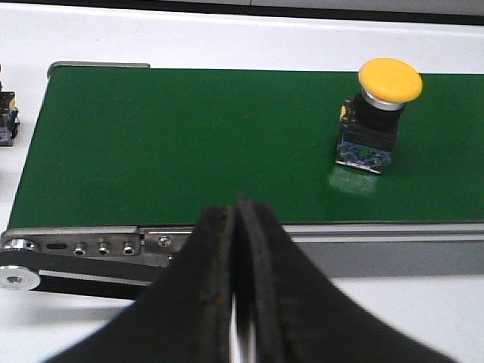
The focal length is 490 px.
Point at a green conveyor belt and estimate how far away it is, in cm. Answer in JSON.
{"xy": [135, 146], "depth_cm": 34.0}
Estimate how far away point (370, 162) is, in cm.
33.8
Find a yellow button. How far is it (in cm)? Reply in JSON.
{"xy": [388, 78], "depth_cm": 30.5}
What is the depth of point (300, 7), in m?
0.588
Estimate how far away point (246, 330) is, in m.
0.103
